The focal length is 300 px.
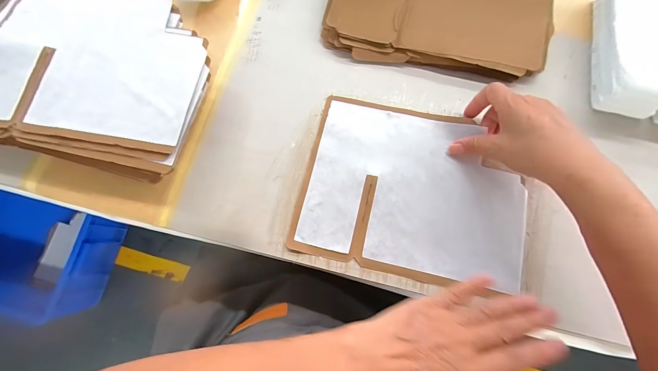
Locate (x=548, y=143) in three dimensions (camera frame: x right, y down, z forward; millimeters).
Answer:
(188, -36, 254)

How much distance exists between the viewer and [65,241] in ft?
3.280

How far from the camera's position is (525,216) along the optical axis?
328 mm

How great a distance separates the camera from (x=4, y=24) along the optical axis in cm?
33.9

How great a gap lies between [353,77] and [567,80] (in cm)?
27.0

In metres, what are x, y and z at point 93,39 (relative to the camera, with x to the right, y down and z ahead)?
(-0.276, -0.170, 0.347)

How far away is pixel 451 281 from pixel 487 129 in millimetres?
178

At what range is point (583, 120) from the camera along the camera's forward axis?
36.1 cm

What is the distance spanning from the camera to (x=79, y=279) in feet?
2.902

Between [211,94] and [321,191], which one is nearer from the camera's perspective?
[321,191]

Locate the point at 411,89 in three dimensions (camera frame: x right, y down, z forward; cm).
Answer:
(10.4, -12.1, 37.4)

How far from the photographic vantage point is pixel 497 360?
0.246 meters

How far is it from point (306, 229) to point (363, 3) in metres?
0.282

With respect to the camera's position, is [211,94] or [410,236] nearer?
[410,236]

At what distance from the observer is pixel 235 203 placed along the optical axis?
334mm

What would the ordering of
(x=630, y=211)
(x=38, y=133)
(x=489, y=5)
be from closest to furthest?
(x=630, y=211) < (x=38, y=133) < (x=489, y=5)

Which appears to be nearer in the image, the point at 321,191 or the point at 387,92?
the point at 321,191

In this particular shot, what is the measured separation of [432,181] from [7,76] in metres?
0.475

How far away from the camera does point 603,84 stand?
1.123 feet

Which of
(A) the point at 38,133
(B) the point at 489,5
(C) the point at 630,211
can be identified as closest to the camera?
(C) the point at 630,211

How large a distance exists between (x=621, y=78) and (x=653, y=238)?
8.52 inches

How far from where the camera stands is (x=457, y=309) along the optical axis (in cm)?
26.6

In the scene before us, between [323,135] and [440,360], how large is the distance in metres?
0.251
